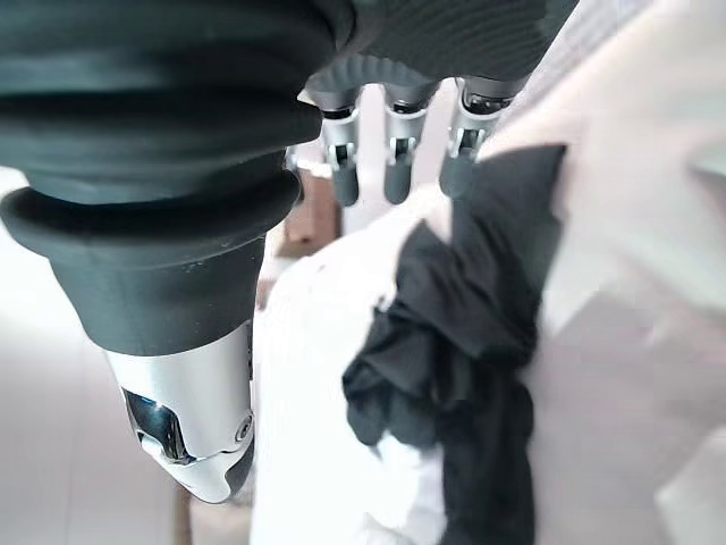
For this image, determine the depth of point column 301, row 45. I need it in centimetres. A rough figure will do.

5 cm

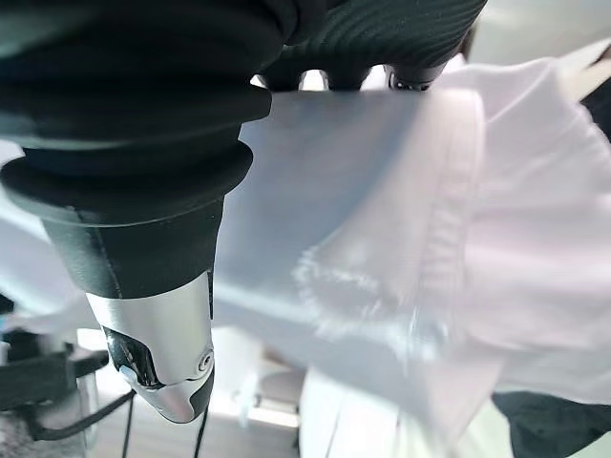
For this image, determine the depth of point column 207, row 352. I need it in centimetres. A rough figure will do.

15 cm

